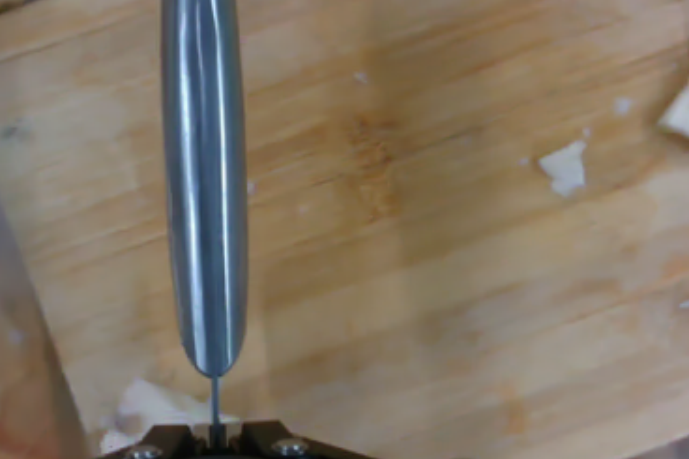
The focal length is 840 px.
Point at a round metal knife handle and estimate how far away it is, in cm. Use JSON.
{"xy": [203, 62], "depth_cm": 15.9}
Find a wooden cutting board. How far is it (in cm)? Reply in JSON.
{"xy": [510, 325], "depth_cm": 32.2}
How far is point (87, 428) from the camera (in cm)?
31.7
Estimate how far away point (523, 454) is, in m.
0.322
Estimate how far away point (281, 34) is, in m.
0.317
